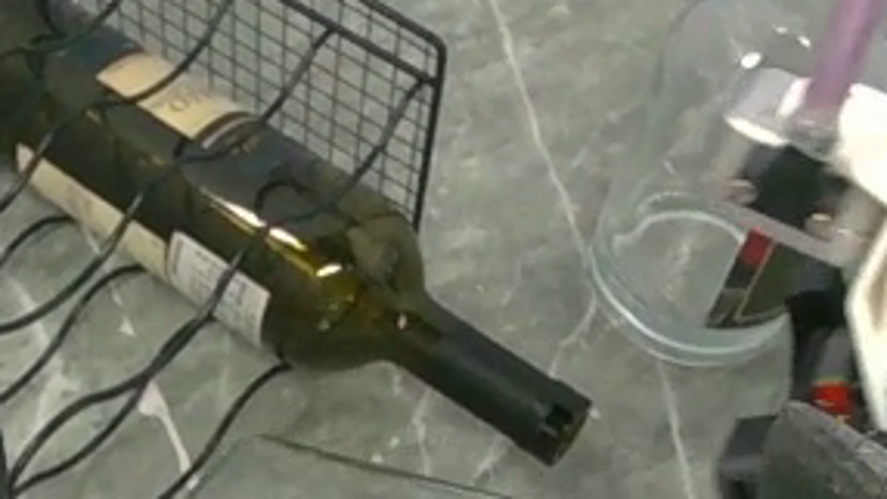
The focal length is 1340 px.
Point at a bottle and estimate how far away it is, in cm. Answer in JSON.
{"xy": [131, 144], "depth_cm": 50.9}
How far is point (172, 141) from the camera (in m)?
0.507
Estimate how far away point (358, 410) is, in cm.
54.2
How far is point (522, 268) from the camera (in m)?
0.599
